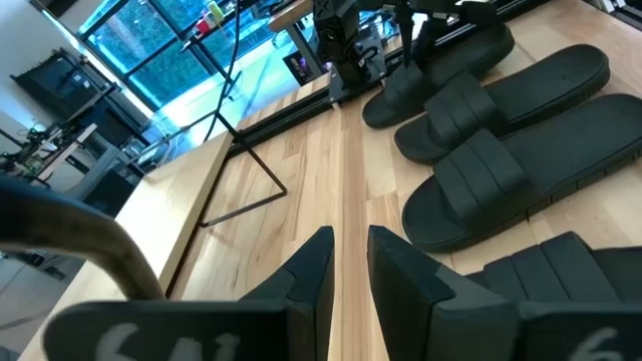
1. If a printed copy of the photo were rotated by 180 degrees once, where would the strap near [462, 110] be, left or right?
left
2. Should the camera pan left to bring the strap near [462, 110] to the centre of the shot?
no
